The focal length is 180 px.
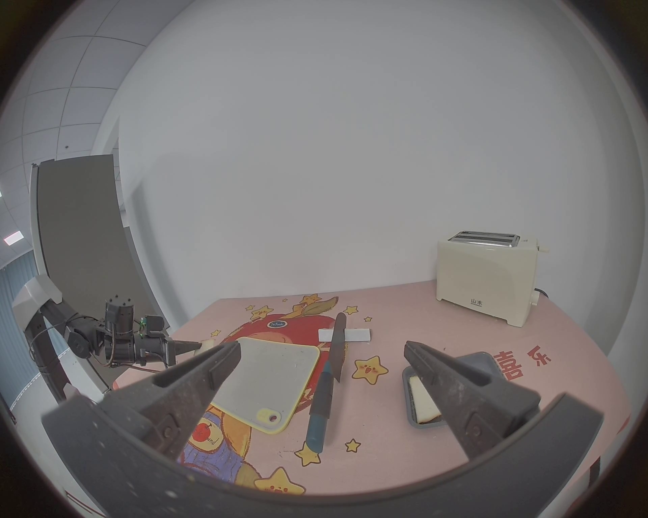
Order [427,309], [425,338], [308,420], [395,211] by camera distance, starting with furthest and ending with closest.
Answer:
[395,211] > [427,309] > [425,338] > [308,420]

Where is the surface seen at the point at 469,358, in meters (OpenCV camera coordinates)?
(0.241, 0.164, 0.210)

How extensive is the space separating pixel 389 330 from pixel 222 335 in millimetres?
470

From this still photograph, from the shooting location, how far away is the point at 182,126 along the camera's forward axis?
1.739 feet

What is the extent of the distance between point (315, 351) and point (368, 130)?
22.59 inches

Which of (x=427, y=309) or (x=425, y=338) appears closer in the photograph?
(x=425, y=338)

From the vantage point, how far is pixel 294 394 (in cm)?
25.2

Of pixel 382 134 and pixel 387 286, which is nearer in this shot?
pixel 382 134

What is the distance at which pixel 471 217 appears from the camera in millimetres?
406

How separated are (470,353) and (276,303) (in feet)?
1.88

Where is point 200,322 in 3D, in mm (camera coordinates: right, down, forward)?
(-470, 246, 571)

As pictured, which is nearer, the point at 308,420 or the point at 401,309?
the point at 308,420

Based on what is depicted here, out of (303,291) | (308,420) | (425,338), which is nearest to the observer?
(308,420)

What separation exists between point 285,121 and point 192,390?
62.9 centimetres

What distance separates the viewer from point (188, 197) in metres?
0.64

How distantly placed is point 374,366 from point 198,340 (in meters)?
0.53

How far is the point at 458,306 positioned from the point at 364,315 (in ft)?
0.77

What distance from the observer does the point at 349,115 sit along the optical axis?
0.41m

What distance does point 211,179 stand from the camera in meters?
0.58

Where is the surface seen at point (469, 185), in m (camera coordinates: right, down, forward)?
(0.414, -0.207, 0.382)

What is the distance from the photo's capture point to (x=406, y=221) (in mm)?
464

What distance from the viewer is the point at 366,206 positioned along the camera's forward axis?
1.578 ft

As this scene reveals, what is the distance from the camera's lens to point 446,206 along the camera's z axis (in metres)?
0.42
